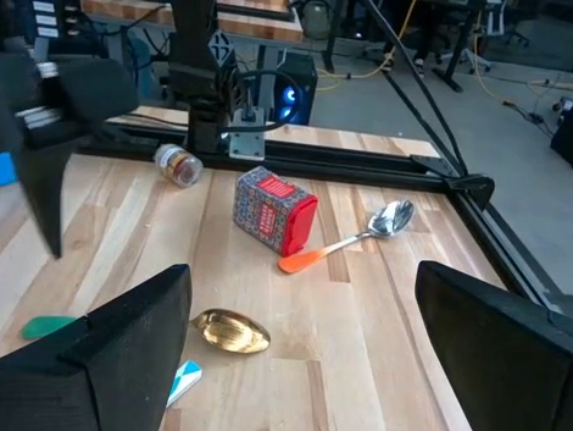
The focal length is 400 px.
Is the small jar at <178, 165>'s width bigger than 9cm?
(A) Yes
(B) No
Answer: (B)
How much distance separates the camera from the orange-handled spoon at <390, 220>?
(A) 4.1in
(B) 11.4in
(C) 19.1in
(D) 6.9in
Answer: (C)
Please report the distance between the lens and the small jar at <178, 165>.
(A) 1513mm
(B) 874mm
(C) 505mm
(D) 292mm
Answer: (C)
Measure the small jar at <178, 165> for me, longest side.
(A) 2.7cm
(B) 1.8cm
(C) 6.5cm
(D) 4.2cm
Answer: (C)
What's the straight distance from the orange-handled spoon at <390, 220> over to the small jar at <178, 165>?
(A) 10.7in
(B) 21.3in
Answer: (A)
